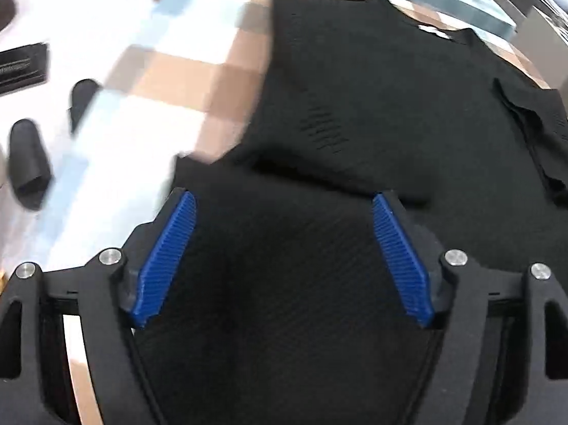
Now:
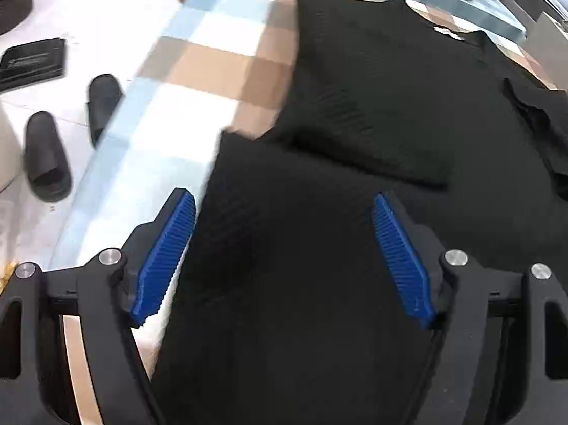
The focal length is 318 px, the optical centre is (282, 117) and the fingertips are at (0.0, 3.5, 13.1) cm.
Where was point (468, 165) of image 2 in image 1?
[454, 178]
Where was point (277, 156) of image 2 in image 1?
[241, 179]
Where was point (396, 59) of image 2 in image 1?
[376, 63]
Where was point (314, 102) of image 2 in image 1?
[285, 115]
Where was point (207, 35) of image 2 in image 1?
[175, 42]
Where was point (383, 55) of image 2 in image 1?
[362, 59]
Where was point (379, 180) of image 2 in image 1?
[355, 199]
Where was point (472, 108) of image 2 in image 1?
[458, 113]
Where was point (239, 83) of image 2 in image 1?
[206, 93]
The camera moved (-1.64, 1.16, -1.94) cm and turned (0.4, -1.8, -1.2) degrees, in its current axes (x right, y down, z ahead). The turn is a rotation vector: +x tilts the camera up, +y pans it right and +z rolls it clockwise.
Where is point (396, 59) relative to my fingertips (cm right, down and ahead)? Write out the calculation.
Same point in image 1: (376, 63)
Lens distortion: small
With the camera's turn undone = (376, 63) rotated by (-0.4, 1.8, 1.2) degrees = (388, 67)
Disparity in x = 388 − 396 = -8 px, too small to triangulate
Estimated depth ≈ 32.0 cm
Right of the camera ≈ 12.2 cm
Down from the camera ≈ -6.2 cm
Offset = (right, down, depth) − fingertips = (12.2, -6.2, 32.0) − (0.0, 3.5, 13.1) = (12.2, -9.7, 18.9) cm
Would the fingertips close on that exact spot? no
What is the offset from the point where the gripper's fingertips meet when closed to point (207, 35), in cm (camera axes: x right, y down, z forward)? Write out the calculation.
Same point in image 1: (175, 42)
Lens distortion: too large to triangulate
Estimated depth ≈ 33.8 cm
Right of the camera ≈ -8.3 cm
Down from the camera ≈ -9.1 cm
Offset = (right, down, depth) − fingertips = (-8.3, -9.1, 33.8) − (0.0, 3.5, 13.1) = (-8.3, -12.6, 20.7) cm
Would the fingertips close on that exact spot? no
